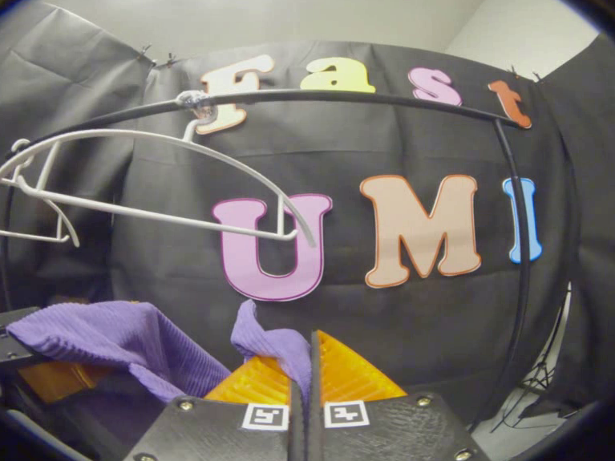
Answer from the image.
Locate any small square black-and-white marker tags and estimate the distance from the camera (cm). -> (268, 418), 5.8 cm
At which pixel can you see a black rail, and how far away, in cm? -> (348, 98), 28.6 cm
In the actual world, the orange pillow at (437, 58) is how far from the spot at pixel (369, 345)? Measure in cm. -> No orange pillow visible
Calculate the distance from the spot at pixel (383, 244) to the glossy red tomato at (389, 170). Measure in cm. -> No glossy red tomato in view
